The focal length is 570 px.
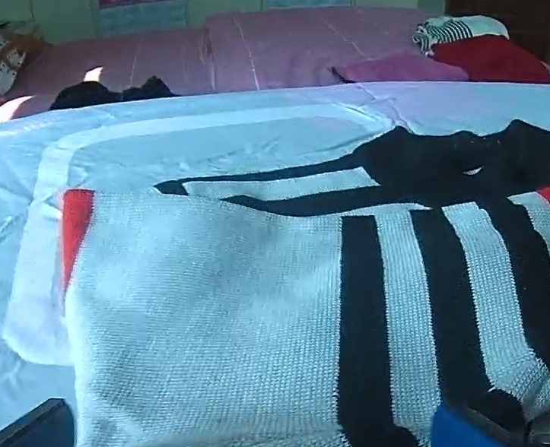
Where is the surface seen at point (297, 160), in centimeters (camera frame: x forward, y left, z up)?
(36.2, -1.5, 4.0)

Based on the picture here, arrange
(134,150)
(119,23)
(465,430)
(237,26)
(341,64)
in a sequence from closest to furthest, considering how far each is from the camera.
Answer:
(465,430), (134,150), (341,64), (237,26), (119,23)

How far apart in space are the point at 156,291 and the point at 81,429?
74 mm

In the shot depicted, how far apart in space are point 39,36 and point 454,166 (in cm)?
235.7

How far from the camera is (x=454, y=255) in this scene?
23.8cm

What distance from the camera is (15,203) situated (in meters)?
0.334

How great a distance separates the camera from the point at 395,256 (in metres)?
0.248

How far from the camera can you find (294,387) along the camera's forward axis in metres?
0.192

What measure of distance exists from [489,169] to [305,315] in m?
0.175

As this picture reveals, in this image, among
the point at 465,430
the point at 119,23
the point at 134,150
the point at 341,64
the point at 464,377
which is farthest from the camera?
the point at 119,23

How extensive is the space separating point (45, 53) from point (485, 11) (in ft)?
8.065

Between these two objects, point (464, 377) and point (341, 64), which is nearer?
point (464, 377)

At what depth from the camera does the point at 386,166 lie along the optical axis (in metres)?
0.338

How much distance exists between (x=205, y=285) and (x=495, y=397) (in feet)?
0.417

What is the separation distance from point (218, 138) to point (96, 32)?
224.3 centimetres

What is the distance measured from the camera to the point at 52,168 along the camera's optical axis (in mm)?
371

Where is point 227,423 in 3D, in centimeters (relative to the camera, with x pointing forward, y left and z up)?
(18.2, 1.6, -6.7)

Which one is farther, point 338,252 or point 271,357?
point 338,252

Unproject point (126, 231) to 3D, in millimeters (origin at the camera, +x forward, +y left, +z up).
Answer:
(262, 70, -3)

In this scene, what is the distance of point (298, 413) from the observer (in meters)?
0.181

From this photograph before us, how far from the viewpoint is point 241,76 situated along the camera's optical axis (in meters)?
1.274

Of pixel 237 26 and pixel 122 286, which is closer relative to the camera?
pixel 122 286

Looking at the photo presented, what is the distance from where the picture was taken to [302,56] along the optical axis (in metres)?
1.376
